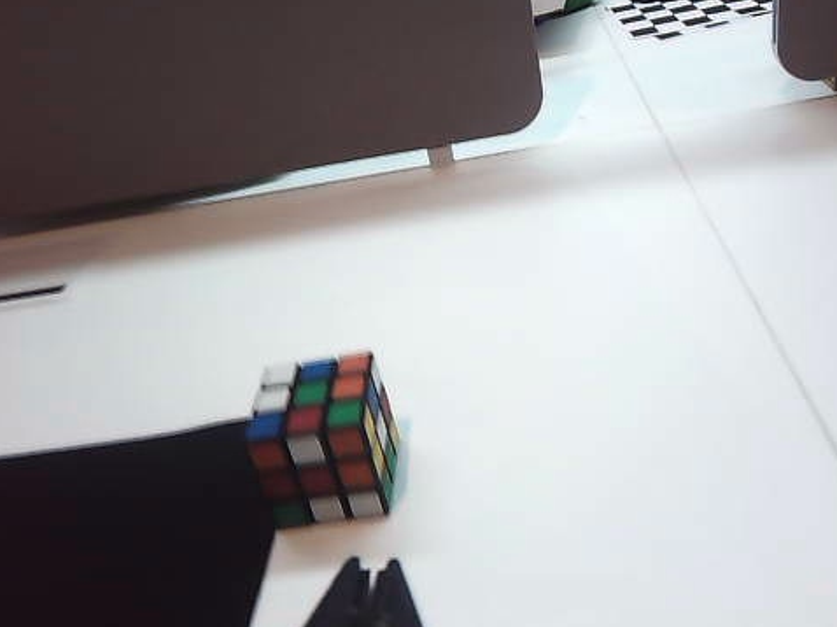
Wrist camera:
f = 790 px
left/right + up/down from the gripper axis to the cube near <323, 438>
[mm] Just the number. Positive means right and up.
-53, -164
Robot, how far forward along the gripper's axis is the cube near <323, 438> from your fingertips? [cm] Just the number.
20.6
